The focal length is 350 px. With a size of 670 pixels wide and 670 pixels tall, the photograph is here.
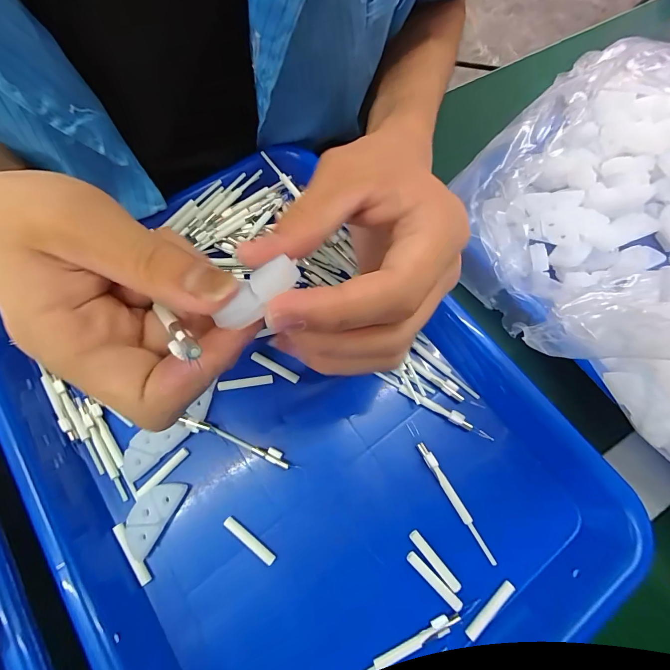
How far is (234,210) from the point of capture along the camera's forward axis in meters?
0.247

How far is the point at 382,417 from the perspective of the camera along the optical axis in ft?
0.713

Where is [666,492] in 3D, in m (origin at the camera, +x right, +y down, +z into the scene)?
(0.201, 0.096, 0.213)

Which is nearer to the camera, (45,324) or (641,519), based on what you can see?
(45,324)

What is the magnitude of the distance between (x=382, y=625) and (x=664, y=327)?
186 mm

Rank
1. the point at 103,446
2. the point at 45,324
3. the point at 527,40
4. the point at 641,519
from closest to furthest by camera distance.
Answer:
the point at 45,324
the point at 641,519
the point at 103,446
the point at 527,40

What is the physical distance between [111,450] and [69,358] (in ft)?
0.382

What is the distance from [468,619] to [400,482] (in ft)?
0.233

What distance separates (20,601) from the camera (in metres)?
0.160

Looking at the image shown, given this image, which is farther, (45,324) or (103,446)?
(103,446)

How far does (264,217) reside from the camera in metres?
0.247

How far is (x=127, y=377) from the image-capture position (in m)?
0.118

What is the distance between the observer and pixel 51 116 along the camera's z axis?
0.547 feet

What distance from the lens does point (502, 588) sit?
182 millimetres

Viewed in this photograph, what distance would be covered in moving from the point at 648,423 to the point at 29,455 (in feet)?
1.043

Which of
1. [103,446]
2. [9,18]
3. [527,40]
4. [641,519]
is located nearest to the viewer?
[9,18]

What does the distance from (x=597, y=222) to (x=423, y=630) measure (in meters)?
0.268

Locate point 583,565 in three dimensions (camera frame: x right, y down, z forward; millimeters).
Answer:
(125, 116, 177)

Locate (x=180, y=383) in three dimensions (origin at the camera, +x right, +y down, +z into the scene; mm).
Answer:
(-53, 16, 119)

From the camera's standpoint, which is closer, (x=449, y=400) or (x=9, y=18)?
(x=9, y=18)

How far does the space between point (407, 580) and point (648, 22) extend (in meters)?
0.588

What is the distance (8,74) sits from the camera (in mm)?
148

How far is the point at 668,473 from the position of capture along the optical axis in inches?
8.21
